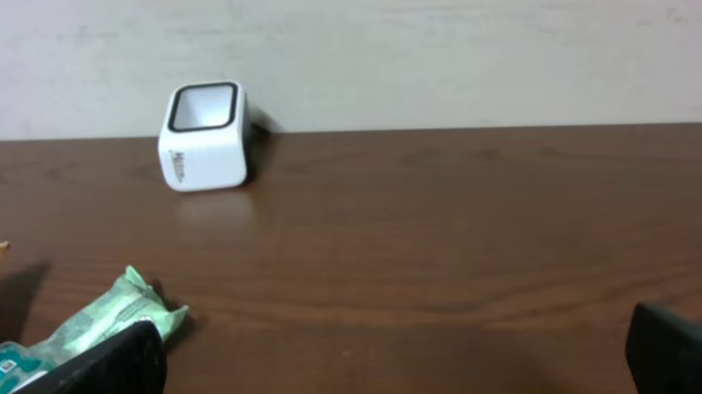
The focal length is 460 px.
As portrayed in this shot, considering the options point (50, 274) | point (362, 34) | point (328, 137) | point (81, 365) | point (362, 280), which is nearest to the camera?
point (81, 365)

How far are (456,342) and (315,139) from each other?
361mm

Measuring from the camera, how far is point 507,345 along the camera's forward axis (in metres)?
0.293

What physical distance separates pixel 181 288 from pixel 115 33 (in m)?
0.391

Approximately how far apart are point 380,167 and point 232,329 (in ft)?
0.831

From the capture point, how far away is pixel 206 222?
45.4 centimetres

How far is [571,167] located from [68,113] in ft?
2.178

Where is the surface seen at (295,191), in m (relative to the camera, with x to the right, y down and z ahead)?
(-0.057, -0.006, 0.488)

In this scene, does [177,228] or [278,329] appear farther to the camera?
[177,228]

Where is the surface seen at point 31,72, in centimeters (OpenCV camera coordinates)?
(-42.8, -16.8, 64.1)

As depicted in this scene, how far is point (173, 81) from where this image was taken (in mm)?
613

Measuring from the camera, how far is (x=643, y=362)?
8.7 centimetres

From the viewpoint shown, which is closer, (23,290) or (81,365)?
(81,365)

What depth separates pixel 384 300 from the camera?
0.341 meters

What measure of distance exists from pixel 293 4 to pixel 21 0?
13.56 inches

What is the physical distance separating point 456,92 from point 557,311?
32.6cm

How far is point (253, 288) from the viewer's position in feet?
1.205

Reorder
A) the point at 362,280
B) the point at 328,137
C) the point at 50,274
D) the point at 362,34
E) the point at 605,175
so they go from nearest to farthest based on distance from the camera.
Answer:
the point at 362,280
the point at 50,274
the point at 605,175
the point at 362,34
the point at 328,137

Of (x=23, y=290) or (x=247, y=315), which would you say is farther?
(x=23, y=290)

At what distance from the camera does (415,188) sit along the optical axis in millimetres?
471

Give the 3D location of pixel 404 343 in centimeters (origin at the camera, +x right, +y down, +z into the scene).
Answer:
(3.6, 9.7, 30.4)

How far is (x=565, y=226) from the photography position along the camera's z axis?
0.391m

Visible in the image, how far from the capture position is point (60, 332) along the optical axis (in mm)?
314
